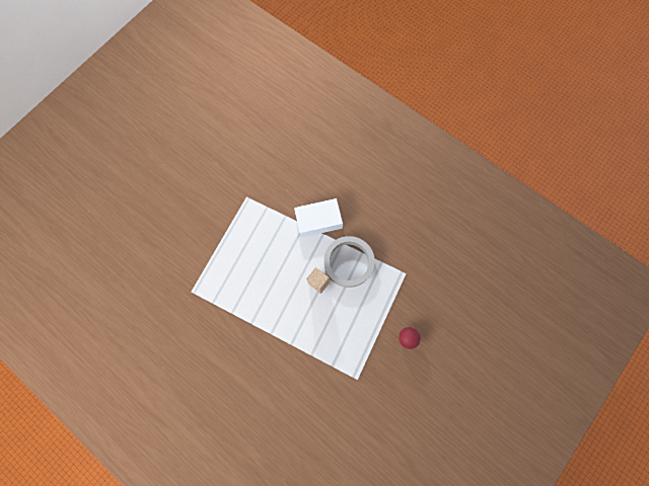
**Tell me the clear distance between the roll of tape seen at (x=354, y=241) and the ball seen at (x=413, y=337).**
Around 11.2 cm

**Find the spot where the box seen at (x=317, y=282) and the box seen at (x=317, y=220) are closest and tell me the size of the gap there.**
Around 7.9 cm

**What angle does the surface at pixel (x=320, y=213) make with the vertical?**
Around 90°

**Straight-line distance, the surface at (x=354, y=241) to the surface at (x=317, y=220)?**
Around 8.2 cm

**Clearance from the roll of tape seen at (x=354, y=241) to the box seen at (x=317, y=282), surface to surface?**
Around 0.7 cm

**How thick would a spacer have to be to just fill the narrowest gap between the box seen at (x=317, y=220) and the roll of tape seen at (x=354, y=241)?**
Around 2.4 cm

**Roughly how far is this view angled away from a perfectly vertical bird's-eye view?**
Around 14°

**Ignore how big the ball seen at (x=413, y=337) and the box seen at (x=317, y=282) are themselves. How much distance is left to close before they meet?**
Around 15.9 cm

